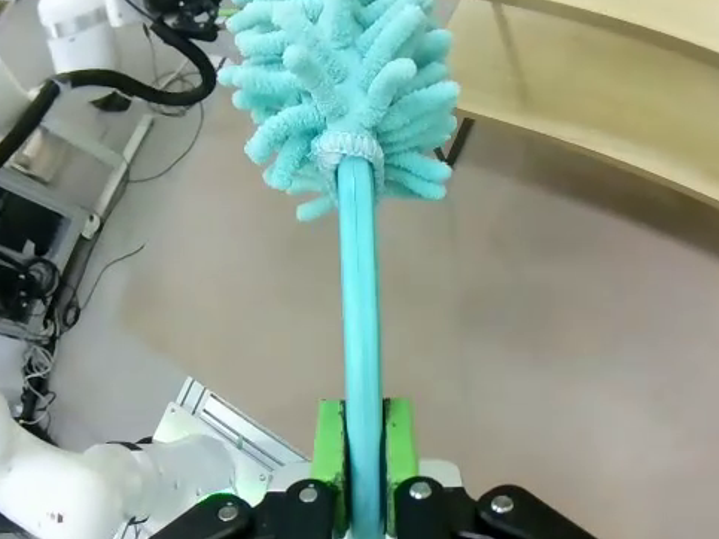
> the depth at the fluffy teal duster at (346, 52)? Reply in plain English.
The camera is separated from the fluffy teal duster at (346, 52) by 13.8 cm.
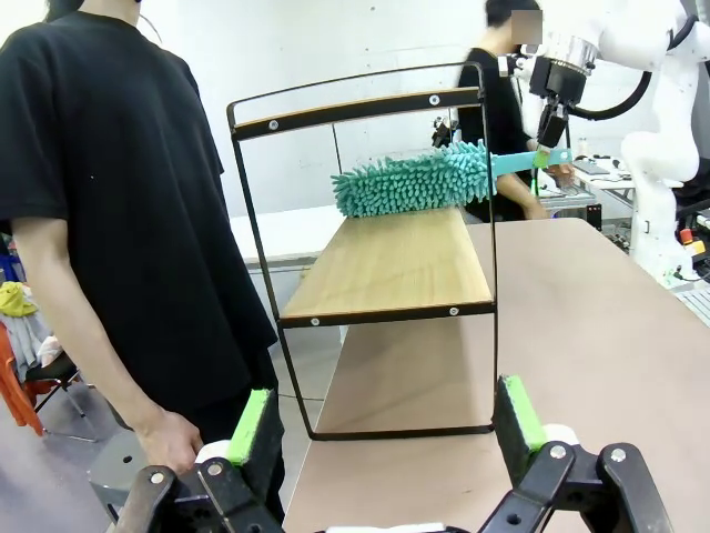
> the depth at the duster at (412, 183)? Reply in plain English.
The camera is separated from the duster at (412, 183) by 66.8 cm.
